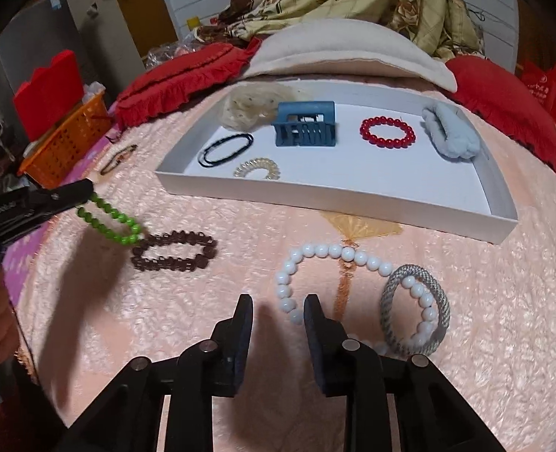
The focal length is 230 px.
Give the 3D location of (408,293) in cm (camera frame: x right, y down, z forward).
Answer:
(8.7, 4.3, 13.0)

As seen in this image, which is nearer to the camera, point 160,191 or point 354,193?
point 354,193

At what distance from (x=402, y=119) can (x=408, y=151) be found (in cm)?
8.1

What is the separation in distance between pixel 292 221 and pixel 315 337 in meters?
0.107

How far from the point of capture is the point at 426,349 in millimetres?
101

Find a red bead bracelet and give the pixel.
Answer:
[386,131]

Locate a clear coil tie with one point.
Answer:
(259,169)

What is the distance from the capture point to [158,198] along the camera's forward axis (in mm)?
227

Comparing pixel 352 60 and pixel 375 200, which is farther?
pixel 352 60

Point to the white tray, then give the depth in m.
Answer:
[346, 198], 0.157 m

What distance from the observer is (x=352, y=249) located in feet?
0.501

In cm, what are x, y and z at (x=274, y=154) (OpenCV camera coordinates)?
(-0.3, -7.4, 23.1)

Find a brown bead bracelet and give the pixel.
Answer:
[174,254]

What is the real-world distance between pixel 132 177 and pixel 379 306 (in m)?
0.321

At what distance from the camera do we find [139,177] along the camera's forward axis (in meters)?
0.261

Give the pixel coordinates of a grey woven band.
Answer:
[414, 307]

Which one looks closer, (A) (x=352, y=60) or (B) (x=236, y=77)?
(A) (x=352, y=60)

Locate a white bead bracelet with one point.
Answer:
(331, 254)

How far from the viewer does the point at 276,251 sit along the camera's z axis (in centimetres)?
16.6

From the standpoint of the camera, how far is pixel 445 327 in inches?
4.18

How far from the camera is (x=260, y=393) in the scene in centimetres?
10.8

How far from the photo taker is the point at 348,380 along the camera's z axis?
6.1 cm

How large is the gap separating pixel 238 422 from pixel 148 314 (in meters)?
0.104
